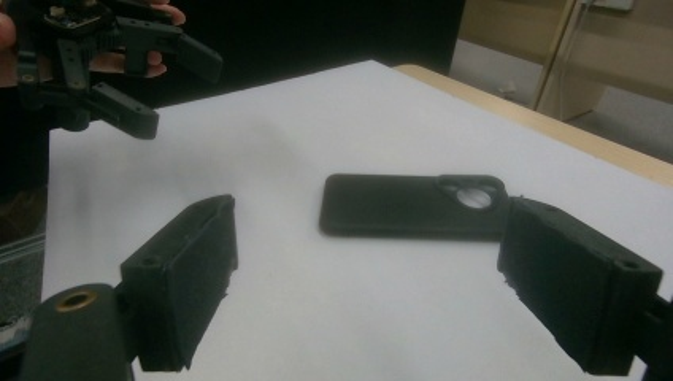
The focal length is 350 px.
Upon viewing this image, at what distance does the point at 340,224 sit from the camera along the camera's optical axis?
0.920 feet

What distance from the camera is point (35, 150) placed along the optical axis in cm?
97.9

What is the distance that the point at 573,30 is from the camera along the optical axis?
1380mm

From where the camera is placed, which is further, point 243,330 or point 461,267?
point 461,267

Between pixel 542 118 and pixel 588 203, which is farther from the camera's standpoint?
pixel 542 118

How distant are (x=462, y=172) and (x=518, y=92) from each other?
1959 mm

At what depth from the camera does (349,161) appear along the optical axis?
37.1cm

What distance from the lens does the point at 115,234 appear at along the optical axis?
0.943 feet

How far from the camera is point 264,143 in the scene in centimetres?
40.0

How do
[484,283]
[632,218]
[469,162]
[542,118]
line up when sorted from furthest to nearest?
[542,118], [469,162], [632,218], [484,283]

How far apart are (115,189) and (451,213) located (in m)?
0.316

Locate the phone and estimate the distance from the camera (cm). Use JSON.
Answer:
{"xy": [413, 207], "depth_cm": 29.5}

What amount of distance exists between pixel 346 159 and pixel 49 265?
0.891 ft

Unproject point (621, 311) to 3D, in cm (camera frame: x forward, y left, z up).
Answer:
(6.6, -5.5, -2.3)

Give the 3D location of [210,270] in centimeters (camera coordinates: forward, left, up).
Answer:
(8.1, 3.0, -1.9)

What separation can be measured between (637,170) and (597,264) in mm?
423

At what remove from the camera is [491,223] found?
27.8cm

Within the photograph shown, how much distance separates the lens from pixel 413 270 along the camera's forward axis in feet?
0.830
